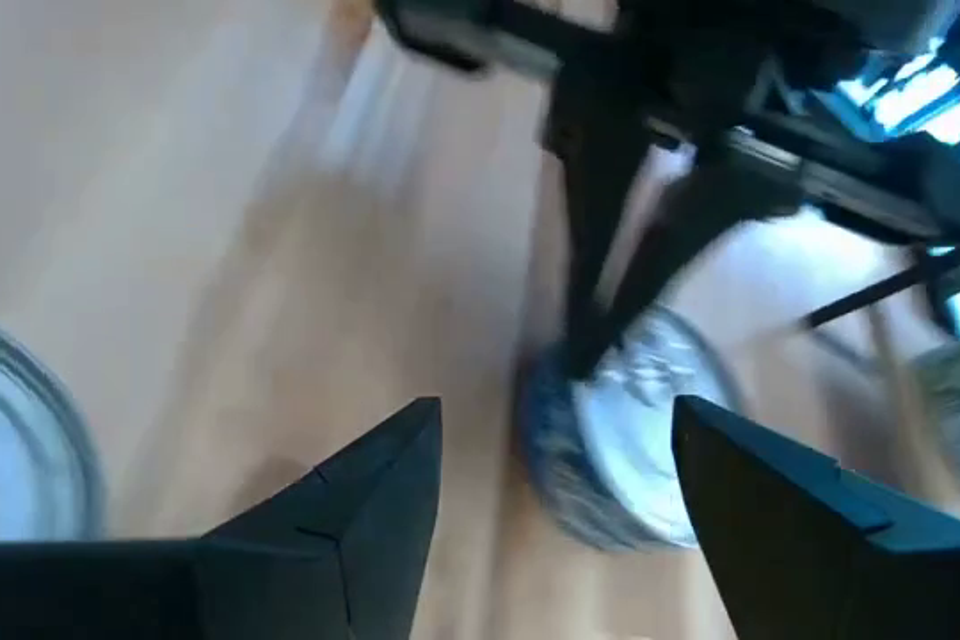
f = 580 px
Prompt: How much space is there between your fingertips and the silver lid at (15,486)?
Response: Straight-line range from the fingertips to the silver lid at (15,486): 0.099 meters.

